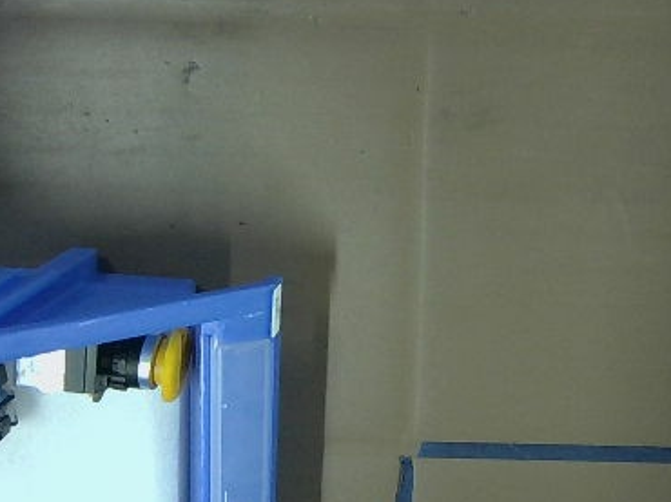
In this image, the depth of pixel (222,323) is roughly 401 mm.
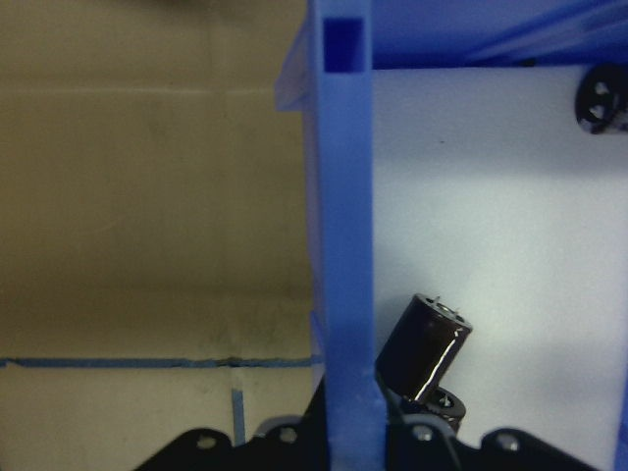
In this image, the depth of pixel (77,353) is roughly 400 mm.
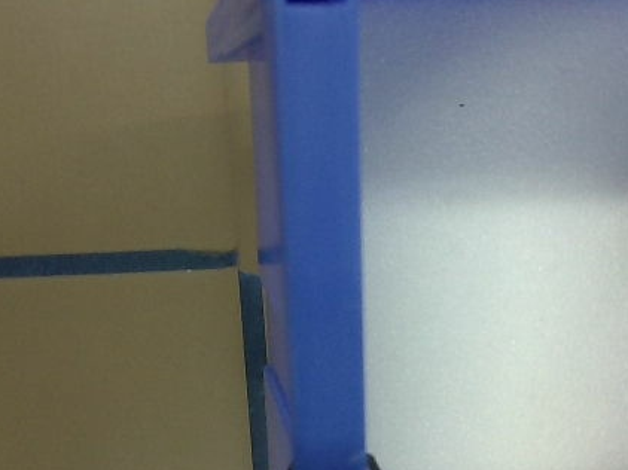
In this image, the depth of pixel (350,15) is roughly 100 mm.
